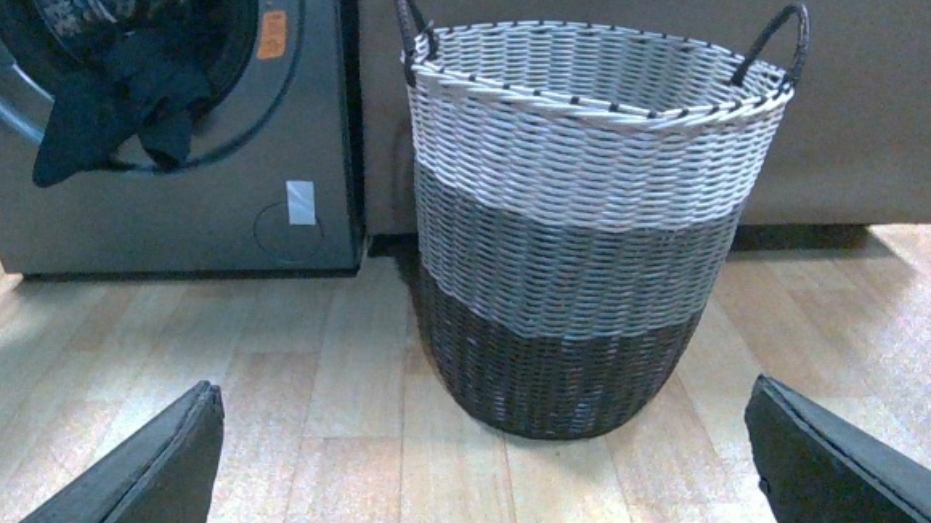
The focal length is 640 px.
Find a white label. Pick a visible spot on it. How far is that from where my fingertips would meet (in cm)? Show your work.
Where the fingertips would meet: pixel (468, 395), depth ≈ 10.0 cm
White label: pixel (297, 188), depth ≈ 96.9 cm
Ahead = object depth - fingertip depth = 96.9 - 10.0 = 86.9 cm
Right of the fingertips ≈ -19.0 cm
Down from the fingertips ≈ -11.8 cm
Total distance = sqrt(ahead^2 + right^2 + down^2) = sqrt(86.9^2 + (-19.0)^2 + (-11.8)^2) = 89.7 cm
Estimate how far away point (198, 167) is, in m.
0.950
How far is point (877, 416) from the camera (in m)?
0.803
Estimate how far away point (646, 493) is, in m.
0.707
